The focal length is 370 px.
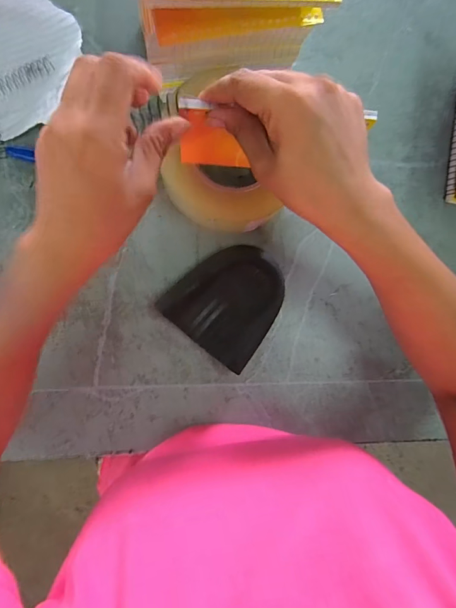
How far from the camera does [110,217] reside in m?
0.211

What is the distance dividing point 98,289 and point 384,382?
1.002ft

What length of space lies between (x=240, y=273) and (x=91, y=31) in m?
0.276

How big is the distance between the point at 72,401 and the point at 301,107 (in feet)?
1.034

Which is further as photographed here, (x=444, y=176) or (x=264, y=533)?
(x=444, y=176)

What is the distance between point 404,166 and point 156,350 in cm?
31.4

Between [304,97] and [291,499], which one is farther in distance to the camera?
[291,499]

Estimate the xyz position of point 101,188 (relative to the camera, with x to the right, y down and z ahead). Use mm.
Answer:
(-68, -62, 197)

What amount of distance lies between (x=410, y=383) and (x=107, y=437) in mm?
307

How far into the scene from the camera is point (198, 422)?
364mm

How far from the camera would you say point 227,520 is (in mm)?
218

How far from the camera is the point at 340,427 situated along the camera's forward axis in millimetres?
375

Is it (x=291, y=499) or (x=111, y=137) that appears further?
(x=291, y=499)

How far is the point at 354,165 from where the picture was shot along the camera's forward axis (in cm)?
21.1

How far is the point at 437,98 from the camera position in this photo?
0.385 meters

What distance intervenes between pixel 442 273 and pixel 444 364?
0.071 meters

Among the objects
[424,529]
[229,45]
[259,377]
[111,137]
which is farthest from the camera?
[259,377]

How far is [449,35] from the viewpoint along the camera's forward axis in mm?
384

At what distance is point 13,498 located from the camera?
1.160 m

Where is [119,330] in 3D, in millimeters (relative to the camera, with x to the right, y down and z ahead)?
(-105, 26, 356)

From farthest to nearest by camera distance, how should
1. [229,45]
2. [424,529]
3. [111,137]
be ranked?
[229,45] > [424,529] > [111,137]

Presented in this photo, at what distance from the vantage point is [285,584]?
0.182 metres

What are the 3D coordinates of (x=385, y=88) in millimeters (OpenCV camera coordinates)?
(163, -222, 380)
